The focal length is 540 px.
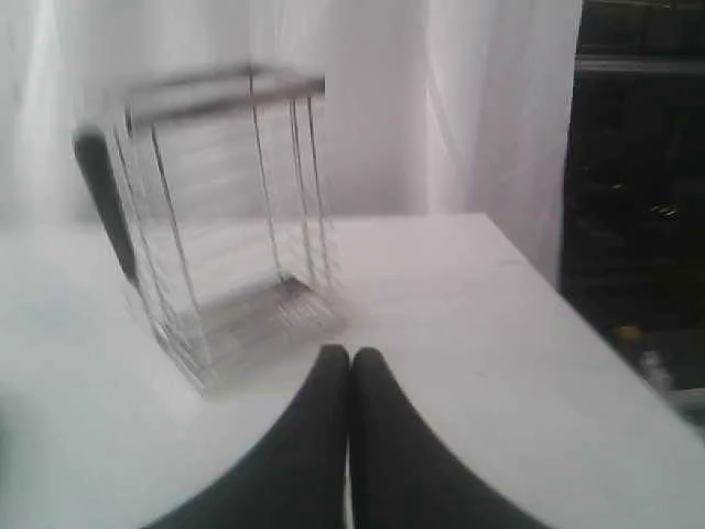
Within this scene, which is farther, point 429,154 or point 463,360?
point 429,154

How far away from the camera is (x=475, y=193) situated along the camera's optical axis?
0.788 meters

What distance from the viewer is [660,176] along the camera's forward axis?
160.5 cm

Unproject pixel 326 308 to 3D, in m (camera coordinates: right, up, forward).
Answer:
(-0.026, -0.071, 0.567)

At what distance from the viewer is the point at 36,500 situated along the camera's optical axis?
14.92 inches

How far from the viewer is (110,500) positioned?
37.2cm

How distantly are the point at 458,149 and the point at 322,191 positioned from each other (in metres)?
0.204

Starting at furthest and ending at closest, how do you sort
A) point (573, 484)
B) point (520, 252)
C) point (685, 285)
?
point (685, 285) → point (520, 252) → point (573, 484)

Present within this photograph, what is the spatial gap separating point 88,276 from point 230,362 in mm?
320

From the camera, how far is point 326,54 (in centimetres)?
71.2

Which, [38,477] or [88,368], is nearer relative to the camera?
[38,477]

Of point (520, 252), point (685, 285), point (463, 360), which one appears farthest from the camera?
point (685, 285)

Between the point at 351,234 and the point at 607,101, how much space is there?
3.726ft

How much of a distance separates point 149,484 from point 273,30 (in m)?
0.540

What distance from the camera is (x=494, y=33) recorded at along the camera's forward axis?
2.258ft

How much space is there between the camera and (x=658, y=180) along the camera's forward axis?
1610 millimetres

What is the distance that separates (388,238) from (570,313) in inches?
10.74

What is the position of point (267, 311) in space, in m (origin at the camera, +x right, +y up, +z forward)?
(-0.089, -0.075, 0.572)

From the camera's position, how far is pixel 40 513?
0.370 m

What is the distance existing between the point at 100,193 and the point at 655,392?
464 mm

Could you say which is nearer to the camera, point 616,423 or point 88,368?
point 616,423

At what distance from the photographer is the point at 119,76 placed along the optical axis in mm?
715

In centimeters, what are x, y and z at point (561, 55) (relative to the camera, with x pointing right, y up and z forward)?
(26.7, 23.5, 69.7)
